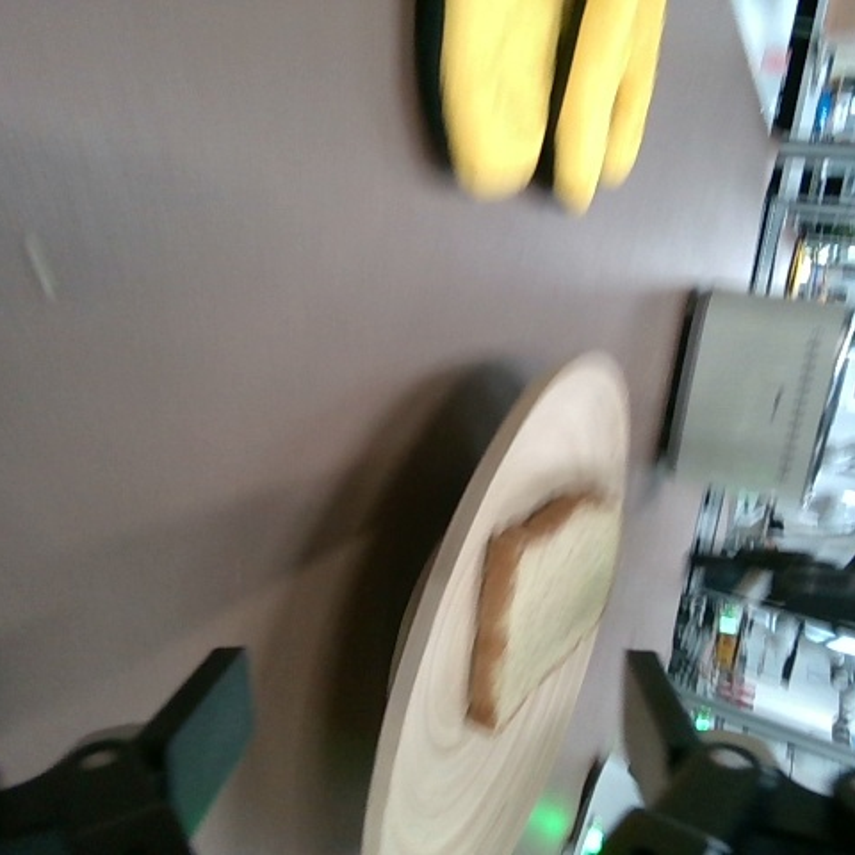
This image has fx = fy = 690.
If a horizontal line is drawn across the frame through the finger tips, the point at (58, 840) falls below it.
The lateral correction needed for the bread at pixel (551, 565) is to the right.
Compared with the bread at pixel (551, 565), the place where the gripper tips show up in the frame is lower.
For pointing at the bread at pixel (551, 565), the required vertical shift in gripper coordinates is down.
